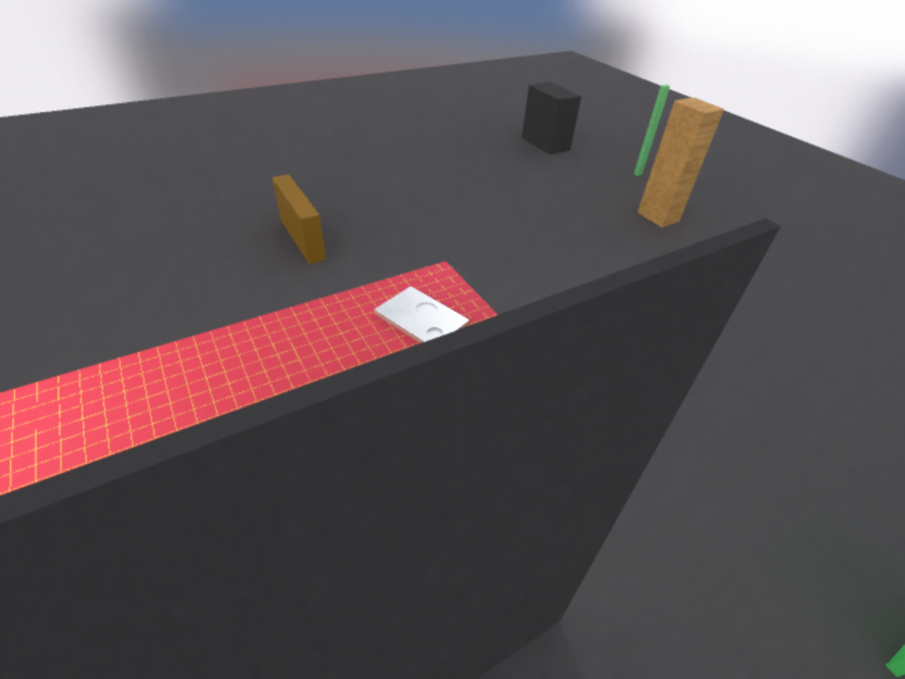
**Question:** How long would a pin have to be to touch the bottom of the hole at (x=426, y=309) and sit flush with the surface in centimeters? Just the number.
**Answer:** 0.4

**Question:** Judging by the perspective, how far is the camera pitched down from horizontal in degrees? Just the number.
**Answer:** 43

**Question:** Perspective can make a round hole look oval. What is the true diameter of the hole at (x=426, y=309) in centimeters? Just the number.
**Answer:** 5.1

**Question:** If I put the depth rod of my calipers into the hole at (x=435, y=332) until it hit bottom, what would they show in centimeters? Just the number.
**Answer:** 0.6

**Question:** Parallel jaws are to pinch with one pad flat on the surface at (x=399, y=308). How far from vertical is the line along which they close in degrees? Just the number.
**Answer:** 0

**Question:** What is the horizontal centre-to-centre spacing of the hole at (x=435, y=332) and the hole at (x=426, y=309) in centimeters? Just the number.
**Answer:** 8.1

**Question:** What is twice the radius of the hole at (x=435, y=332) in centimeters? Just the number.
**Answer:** 3.6

